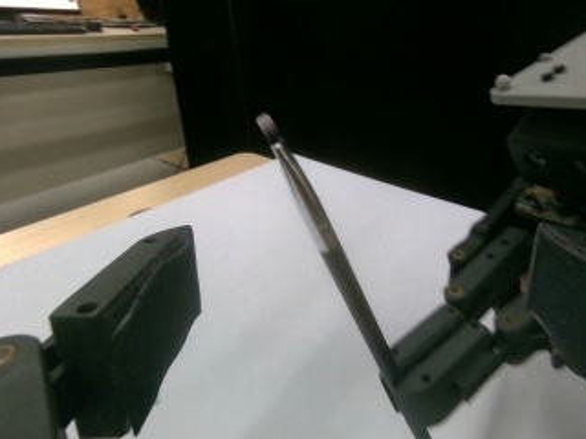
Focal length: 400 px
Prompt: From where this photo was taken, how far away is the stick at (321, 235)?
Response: It's about 9.9cm away.

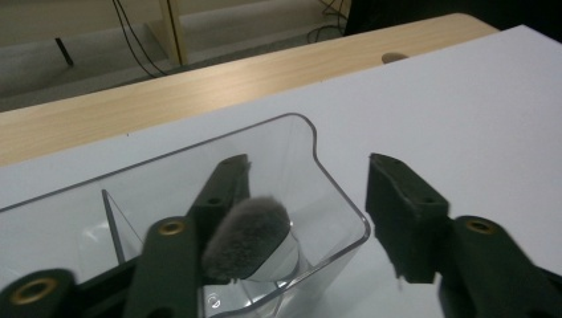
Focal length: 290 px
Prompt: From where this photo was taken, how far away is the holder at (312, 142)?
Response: It's about 12.8cm away.

